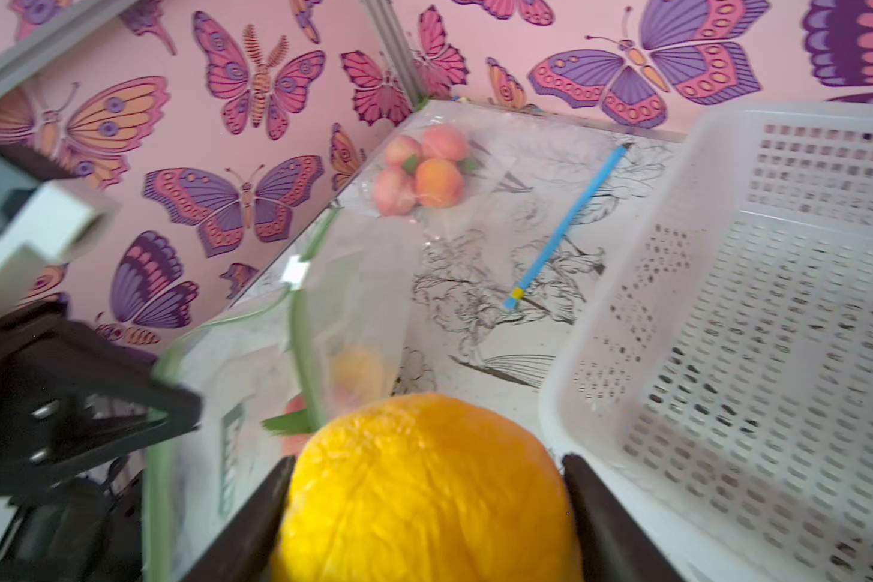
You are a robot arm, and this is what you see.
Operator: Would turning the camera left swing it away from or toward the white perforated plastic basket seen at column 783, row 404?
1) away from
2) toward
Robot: 1
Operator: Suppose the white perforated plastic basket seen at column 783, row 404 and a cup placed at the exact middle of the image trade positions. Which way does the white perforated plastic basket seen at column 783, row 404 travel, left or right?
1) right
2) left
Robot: 2
